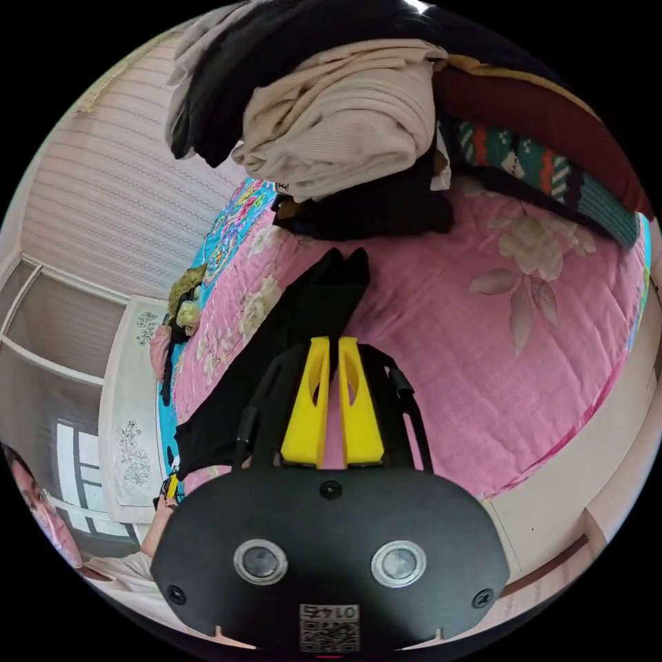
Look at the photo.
Question: From the camera's point of view, is the surface at 330,438 or the surface at 207,256 farther away?
A: the surface at 330,438
B: the surface at 207,256
Answer: B

Question: distance from camera to the surface at 476,358?
A: 13.1 inches
B: 6.0 inches
Answer: B

Question: How far would I have to move to get from the surface at 186,223 to the surface at 330,438 in a straight line?
A: 39.9 inches
B: 76.9 inches
C: 148.4 inches
Answer: B

Question: How far away does the surface at 394,198 sit from the point where this was shot?
A: 1.9 inches
B: 7.5 inches
C: 15.2 inches
D: 3.7 inches
Answer: B

Question: how far away is the surface at 452,476 from the camera in this shot
A: 5.4 inches
B: 2.9 inches
C: 10.2 inches
D: 19.0 inches
Answer: A

Question: What is the distance between the camera and the surface at 186,223?
A: 23.0 inches
B: 47.7 inches
Answer: B

Question: what is distance of the surface at 254,295 to the camera
A: 70.6 inches
B: 35.4 inches
C: 17.8 inches
D: 8.9 inches
Answer: C

